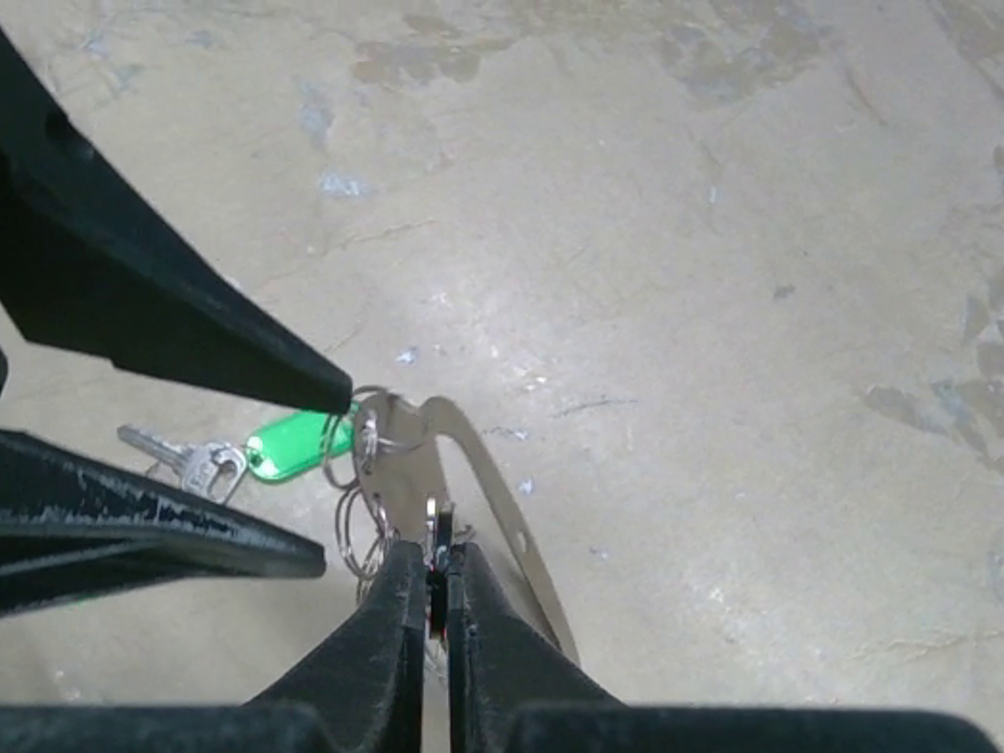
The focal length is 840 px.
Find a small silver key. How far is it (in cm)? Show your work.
Position in the image: (207, 468)
Edge pixels: (119, 436), (242, 479)
Apparent size = √((242 − 119)² + (479 − 436)²) = 130 px
Physical size ≈ 5.2 cm
Distance from the camera = focal length × physical size / apparent size = 840 × 5.2 / 130 = 33.6 cm
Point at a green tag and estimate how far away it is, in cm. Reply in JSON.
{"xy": [286, 441], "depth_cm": 31.7}
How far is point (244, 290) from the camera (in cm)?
34.3
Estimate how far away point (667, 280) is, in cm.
34.2
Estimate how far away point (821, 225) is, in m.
0.35
